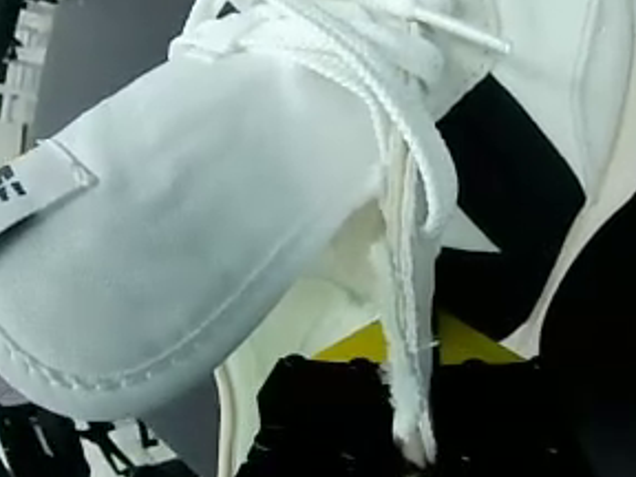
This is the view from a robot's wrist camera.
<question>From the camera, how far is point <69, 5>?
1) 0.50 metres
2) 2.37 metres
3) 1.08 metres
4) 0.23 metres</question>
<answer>1</answer>
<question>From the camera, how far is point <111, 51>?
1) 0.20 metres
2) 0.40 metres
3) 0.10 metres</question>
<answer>2</answer>
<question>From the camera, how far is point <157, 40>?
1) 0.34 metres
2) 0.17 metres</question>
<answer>1</answer>
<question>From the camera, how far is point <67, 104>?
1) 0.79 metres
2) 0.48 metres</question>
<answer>2</answer>
